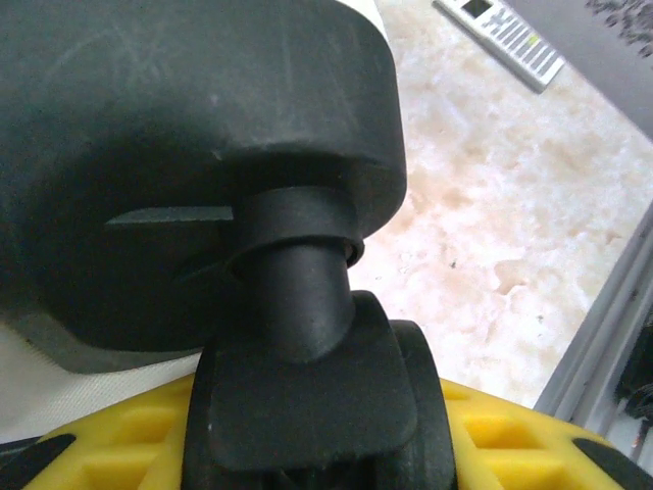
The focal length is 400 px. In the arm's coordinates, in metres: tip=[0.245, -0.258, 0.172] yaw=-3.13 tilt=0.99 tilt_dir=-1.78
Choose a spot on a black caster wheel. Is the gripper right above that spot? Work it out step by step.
Black caster wheel: pixel (422, 464)
Spot straight below the gripper: (323, 395)
Gap right in the picture ≈ 0.002 m
Gap up in the picture ≈ -0.015 m
Picture right, in the arm's axes = (cos(yaw), sin(yaw)) = (cos(-3.13), sin(-3.13)) = (-1.000, -0.012)
Picture up, in the arm's axes = (-sin(yaw), cos(yaw)) = (0.012, -1.000)
Move = gap right * picture right + gap up * picture up = 0.002 * (-1.000, -0.012) + (-0.015) * (0.012, -1.000) = (-0.002, 0.015) m
New position = tip + move = (0.245, -0.258) + (-0.002, 0.015) = (0.243, -0.243) m
Length of the move = sqrt((-0.002)^2 + 0.015^2) = 0.015 m
Lined up (within 0.02 m)? 0.015 < 0.02, so yes
